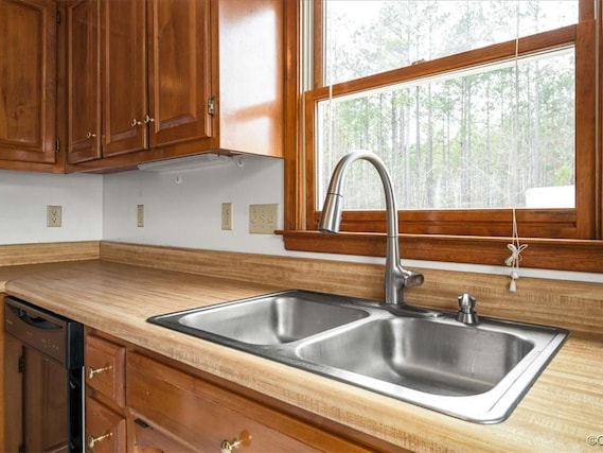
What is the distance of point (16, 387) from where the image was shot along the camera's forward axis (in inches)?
58.9

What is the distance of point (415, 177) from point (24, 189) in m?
1.98

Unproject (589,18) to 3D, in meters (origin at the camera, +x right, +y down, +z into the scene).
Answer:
(0.65, -0.47, 0.90)

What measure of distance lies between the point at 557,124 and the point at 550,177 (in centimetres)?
13

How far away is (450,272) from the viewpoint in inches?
40.7

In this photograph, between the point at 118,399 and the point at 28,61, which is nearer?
the point at 118,399

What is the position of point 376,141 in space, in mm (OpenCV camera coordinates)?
(239, -269, 1283)

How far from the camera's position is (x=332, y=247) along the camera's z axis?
4.24ft

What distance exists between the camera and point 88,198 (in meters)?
2.34

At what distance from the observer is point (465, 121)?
3.60 feet

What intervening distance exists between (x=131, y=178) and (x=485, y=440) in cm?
210

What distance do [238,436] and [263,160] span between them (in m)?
1.01

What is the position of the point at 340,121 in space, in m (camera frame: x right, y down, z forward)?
(0.13, -0.35, 1.37)

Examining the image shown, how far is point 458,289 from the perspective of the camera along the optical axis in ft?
3.32

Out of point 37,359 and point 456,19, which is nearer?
point 456,19

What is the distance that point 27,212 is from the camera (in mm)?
2126

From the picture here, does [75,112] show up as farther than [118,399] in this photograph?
Yes

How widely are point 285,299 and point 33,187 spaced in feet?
5.49

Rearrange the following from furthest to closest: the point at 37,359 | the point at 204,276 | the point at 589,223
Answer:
1. the point at 204,276
2. the point at 37,359
3. the point at 589,223

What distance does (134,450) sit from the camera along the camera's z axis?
945mm

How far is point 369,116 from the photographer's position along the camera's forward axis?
1.30 metres

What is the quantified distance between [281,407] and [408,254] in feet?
2.00

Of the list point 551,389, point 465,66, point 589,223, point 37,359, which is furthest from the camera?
point 37,359
